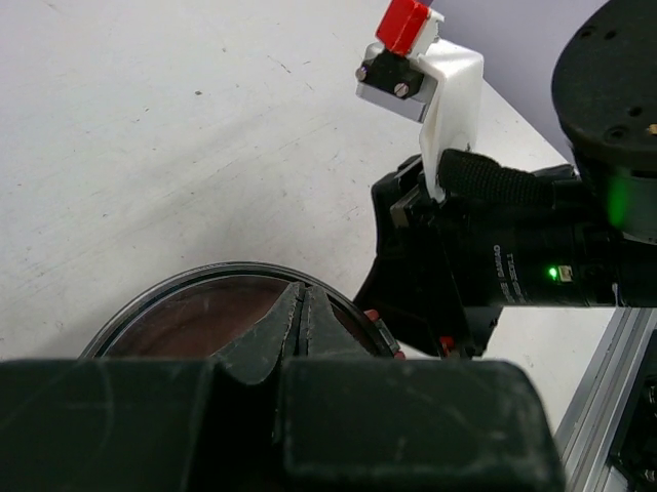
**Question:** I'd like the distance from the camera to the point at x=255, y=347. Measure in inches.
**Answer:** 3.5 inches from the camera.

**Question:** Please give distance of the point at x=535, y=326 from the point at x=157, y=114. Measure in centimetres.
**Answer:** About 43.9 centimetres, straight-line.

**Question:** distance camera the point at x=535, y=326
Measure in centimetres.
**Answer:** The point at x=535, y=326 sits about 42.5 centimetres away.

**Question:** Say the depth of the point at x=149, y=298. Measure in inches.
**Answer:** Roughly 6.8 inches.

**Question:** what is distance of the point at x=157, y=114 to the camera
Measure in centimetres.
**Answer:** That's 37.9 centimetres.

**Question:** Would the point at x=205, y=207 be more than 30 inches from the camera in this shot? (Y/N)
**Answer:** N.

